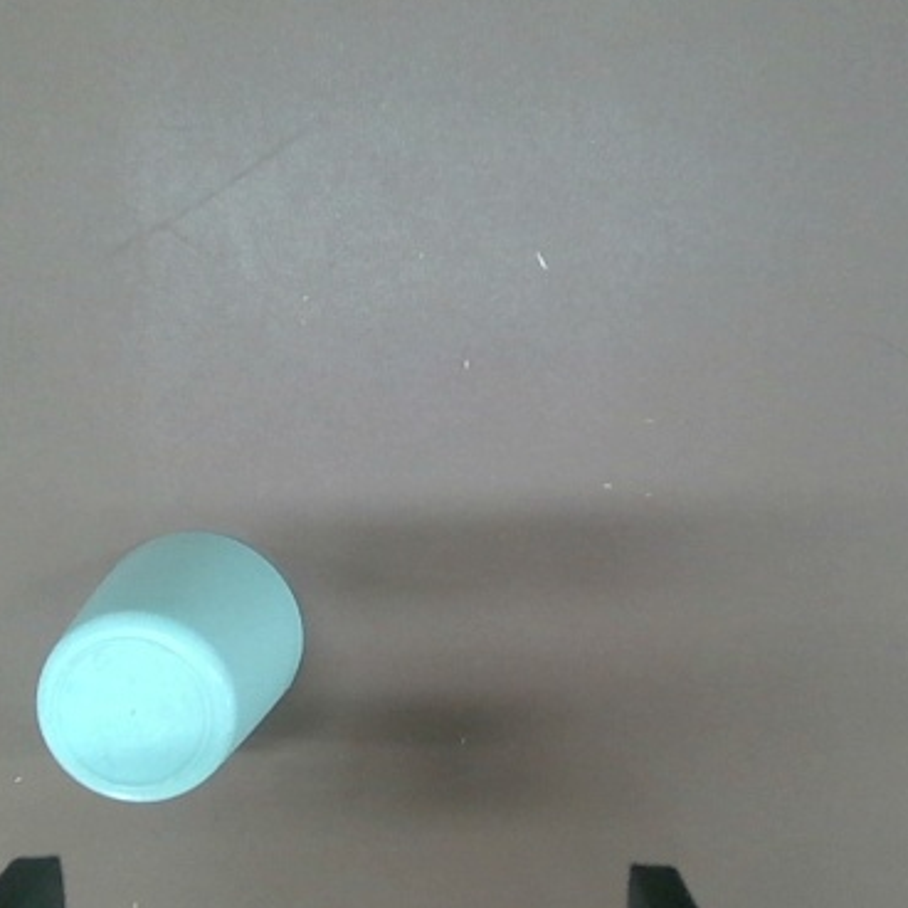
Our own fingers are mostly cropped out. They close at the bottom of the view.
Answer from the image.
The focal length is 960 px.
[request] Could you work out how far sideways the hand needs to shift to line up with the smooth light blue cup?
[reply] 54 millimetres left.
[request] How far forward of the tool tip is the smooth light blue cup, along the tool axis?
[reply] Around 100 millimetres.
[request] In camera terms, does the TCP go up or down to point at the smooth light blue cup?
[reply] Up.
